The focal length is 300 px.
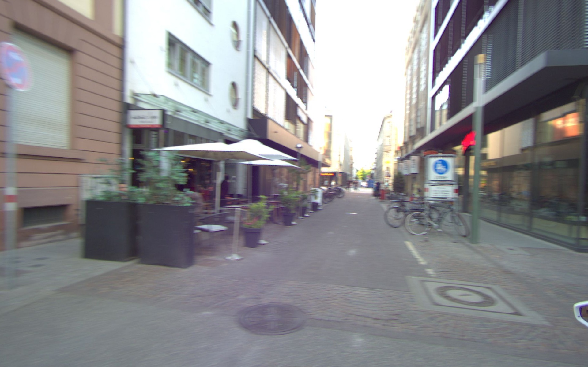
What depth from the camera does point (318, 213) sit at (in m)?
13.7

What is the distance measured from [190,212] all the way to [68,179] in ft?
12.3

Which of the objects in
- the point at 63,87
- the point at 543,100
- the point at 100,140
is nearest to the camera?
the point at 63,87

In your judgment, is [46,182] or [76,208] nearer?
[46,182]

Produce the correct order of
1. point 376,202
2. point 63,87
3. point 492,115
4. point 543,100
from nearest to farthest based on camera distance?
1. point 63,87
2. point 543,100
3. point 492,115
4. point 376,202

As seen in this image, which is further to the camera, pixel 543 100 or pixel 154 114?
pixel 543 100

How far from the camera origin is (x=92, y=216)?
524cm

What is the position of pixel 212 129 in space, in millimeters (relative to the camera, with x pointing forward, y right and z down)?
(13116, -3630, -2343)

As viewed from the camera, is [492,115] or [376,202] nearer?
[492,115]

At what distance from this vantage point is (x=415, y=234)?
26.9 feet

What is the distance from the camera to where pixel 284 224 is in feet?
32.3

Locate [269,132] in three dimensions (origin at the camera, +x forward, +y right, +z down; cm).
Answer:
(1660, -150, -281)

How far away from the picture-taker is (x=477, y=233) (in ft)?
27.3

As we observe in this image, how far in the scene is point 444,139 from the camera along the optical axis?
18.1 meters

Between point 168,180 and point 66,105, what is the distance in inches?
158

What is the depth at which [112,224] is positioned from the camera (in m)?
5.15

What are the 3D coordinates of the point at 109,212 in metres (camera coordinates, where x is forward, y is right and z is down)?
(5.16, -3.19, 0.44)

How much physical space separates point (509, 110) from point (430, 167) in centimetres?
526

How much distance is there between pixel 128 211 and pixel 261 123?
1173 centimetres

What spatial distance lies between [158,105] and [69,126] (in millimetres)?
3097

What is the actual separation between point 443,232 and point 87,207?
8507 mm

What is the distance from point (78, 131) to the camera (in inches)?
271

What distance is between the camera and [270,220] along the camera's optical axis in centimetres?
1050
